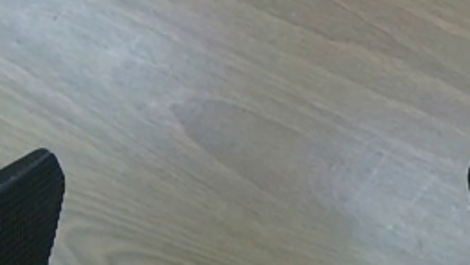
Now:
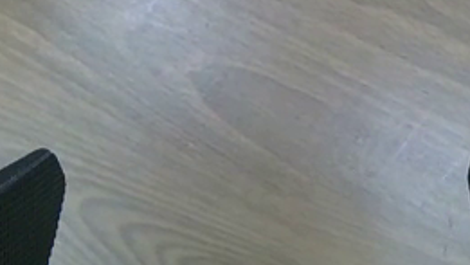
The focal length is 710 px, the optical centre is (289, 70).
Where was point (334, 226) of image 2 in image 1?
[311, 249]
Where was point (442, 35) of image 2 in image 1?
[408, 67]
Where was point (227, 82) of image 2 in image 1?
[208, 114]
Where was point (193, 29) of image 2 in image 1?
[175, 65]
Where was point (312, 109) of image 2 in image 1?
[288, 138]
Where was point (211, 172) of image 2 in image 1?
[194, 200]
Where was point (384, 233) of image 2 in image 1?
[358, 255]
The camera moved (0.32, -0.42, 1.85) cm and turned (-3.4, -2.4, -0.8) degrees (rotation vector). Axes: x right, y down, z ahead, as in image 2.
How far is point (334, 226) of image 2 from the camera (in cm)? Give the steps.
In image 1: (311, 249)
Lens distortion: small
Corrected for the turn = (311, 249) rotated by (3.4, 2.4, 0.8) degrees = (338, 206)
Parallax in y = 206 − 226 = -20 px
Pixels from centre = 206 − 70 = 136 px
Depth = (focal length × move down − pixels from centre × move ahead) ÷ parallax = (710 × (-0.42) − 136 × 1.85) ÷ (-20) = (-298.2 − 251.6) ÷ (-20) = -549.8 ÷ (-20) = 27.5 cm
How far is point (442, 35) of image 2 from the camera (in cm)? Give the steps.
In image 1: (408, 67)
Lens distortion: small
Corrected for the turn = (408, 67) rotated by (3.4, 2.4, 0.8) degrees = (439, 26)
Parallax in y = 26 − 35 = -9 px, too small to triangulate
Depth ≈ 29.2 cm
